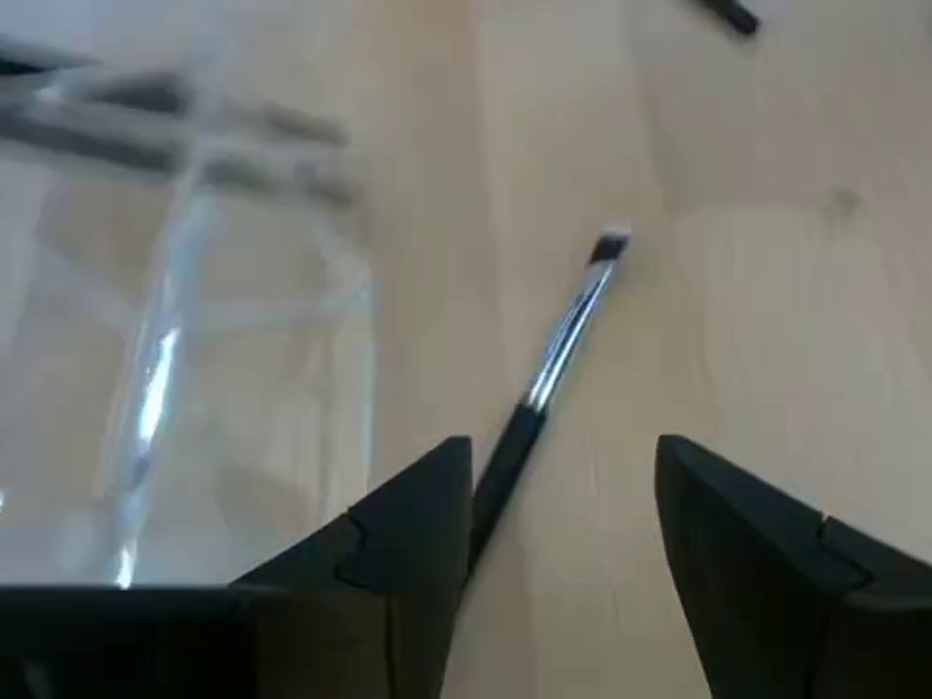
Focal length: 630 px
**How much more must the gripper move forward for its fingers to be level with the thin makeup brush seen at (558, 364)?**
5.2 centimetres

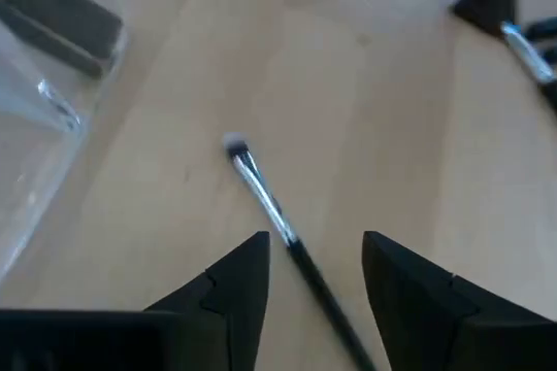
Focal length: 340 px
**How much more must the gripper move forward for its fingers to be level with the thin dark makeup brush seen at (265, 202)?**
3.4 centimetres

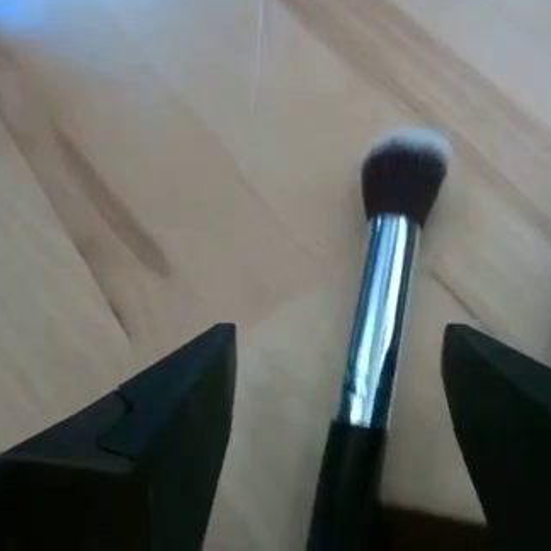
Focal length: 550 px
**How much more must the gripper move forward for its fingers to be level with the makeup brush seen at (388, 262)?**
2.3 centimetres

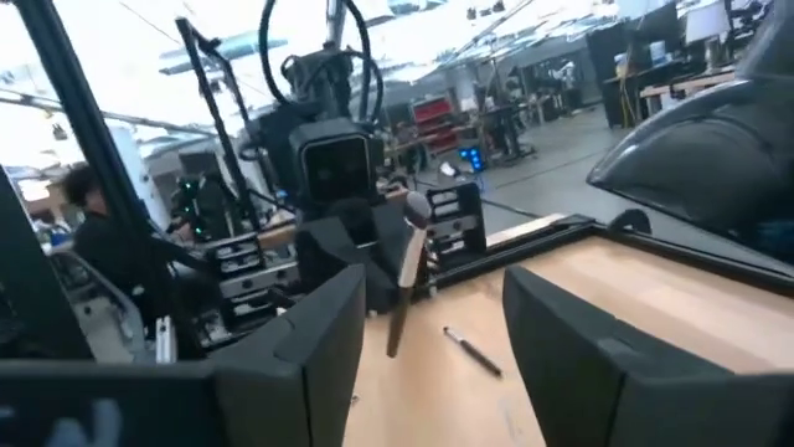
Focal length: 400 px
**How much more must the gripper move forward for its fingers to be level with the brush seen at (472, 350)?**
30.6 centimetres

